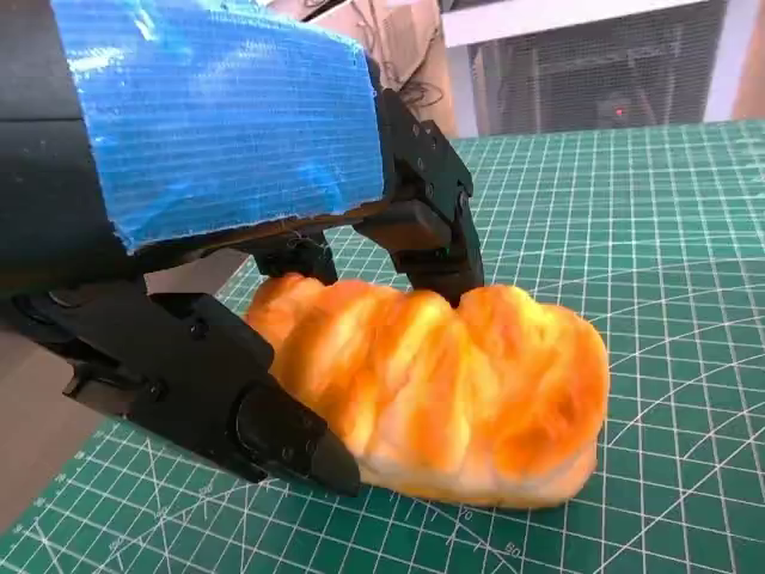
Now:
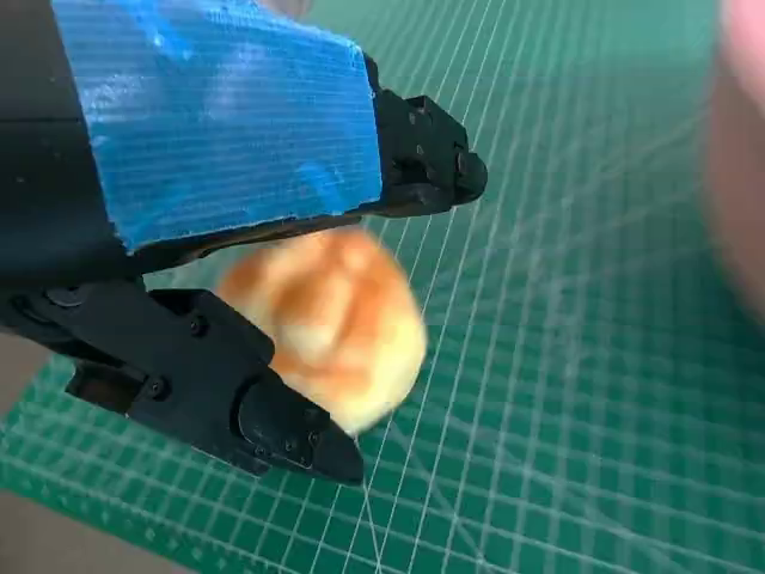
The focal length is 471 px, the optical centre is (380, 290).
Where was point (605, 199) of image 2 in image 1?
[712, 539]
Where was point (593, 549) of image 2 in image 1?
out of view
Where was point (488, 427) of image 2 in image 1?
out of view
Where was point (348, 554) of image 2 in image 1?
out of view
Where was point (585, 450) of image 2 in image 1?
out of view
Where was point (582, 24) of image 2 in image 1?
[617, 229]
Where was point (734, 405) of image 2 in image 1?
out of view
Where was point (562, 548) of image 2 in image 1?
out of view
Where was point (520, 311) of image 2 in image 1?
out of view
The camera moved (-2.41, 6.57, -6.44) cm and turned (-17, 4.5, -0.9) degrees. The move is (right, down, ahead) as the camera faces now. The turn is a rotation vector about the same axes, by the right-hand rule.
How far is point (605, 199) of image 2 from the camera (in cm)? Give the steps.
In image 1: (712, 539)
Lens distortion: small
Without the rotation = (712, 539) rotated by (17, -4.5, 0.9) degrees = (628, 377)
Disparity in y = 377 − 199 = 178 px
Pixels from centre = 377 − 290 = 87 px
Depth = (focal length × move down − pixels from centre × move ahead) ÷ disparity = (471 × 6.57 − 87 × (-6.44)) ÷ 178 = (3094.47 − (-560.28)) ÷ 178 = 3654.75 ÷ 178 = 20.5 cm
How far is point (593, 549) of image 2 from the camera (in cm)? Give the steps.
In image 1: out of view, so can't triangulate
Depth by eye ≈ 13.4 cm
